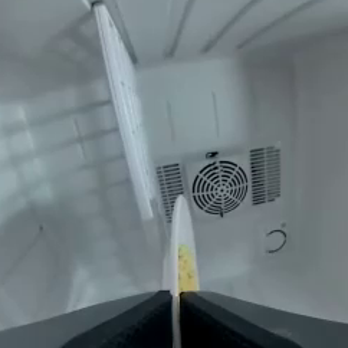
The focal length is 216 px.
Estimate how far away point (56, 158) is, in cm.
27.3
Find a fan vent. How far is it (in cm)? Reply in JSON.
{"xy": [219, 184], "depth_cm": 29.9}
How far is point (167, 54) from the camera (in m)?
0.204
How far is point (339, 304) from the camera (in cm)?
23.1
